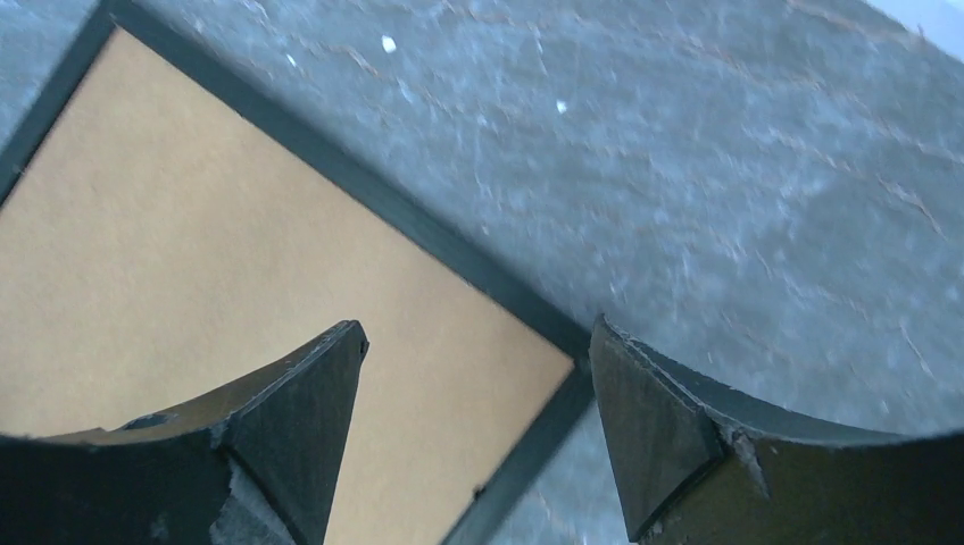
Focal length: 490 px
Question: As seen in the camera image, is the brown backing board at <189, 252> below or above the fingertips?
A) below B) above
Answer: B

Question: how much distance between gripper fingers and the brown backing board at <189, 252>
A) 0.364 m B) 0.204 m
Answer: B

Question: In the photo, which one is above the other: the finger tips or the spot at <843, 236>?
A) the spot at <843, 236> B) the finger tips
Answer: A

